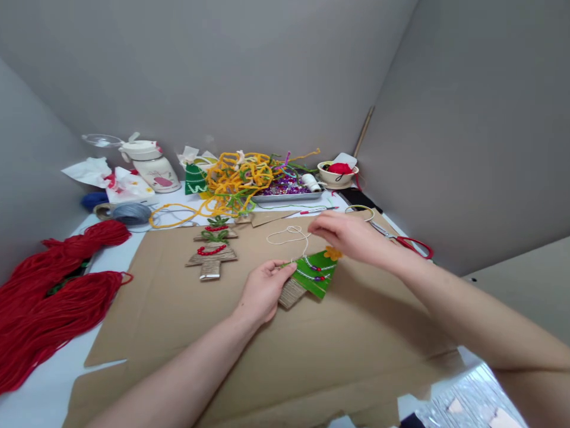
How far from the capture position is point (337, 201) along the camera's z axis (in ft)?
1.90

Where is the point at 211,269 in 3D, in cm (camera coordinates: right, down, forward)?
(-13.5, 13.8, 35.0)

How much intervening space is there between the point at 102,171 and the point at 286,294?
60.7 centimetres

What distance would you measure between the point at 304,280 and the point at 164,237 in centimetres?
33.5

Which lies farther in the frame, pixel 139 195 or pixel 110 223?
pixel 139 195

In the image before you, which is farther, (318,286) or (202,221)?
(202,221)

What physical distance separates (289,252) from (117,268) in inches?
13.11

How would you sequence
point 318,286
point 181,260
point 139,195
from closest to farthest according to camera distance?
point 318,286 → point 181,260 → point 139,195

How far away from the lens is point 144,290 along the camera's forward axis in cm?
33.3

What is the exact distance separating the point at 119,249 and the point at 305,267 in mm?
394

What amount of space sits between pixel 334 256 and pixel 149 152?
0.55m

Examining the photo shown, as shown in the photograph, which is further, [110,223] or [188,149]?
[188,149]

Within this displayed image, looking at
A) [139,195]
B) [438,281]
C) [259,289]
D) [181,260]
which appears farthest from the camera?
[139,195]

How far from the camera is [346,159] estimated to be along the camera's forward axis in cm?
63.1

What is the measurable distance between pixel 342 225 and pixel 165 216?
0.45 metres

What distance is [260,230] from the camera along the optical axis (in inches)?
17.73

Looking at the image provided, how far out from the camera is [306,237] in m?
0.43

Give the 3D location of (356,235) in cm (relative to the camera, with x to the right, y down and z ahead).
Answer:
(9.4, 3.7, 23.7)

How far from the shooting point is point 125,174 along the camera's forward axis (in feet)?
1.54

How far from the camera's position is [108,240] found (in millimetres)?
407

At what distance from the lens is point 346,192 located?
624 mm

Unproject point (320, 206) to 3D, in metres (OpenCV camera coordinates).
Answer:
(0.110, -0.032, 0.552)

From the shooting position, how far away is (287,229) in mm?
452
